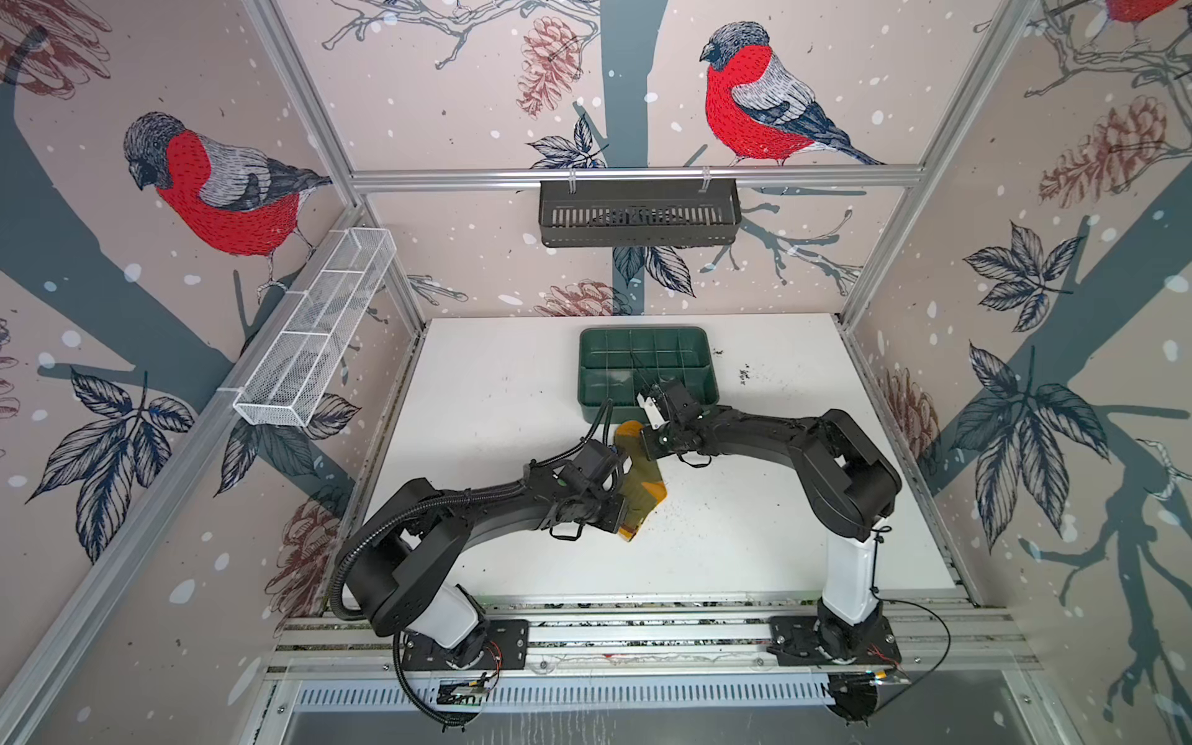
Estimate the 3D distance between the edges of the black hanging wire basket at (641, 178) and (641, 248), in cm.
16.5
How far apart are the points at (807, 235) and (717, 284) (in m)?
0.24
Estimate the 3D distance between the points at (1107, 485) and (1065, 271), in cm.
29.8
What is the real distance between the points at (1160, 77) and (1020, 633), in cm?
82.7
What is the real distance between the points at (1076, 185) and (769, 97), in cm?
49.0
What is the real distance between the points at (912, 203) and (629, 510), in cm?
88.3
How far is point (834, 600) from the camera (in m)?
0.64
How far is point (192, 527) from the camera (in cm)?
60.9
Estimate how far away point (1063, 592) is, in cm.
67.1
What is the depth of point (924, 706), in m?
0.70
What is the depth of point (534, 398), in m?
1.08
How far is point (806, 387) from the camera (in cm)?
108.3
